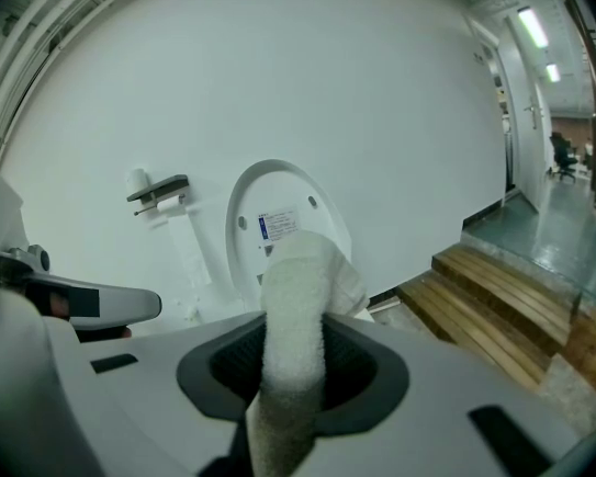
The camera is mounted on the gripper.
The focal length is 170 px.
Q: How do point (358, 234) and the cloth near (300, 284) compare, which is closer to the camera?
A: That would be the cloth near (300, 284).
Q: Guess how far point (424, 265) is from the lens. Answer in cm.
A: It's about 103.0 cm away.
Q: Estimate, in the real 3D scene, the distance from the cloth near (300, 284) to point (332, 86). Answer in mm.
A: 888 mm
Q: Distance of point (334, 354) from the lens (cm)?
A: I'd say 7.5 cm.
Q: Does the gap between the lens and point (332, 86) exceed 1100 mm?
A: nope
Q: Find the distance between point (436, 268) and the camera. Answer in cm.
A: Approximately 100.4 cm.
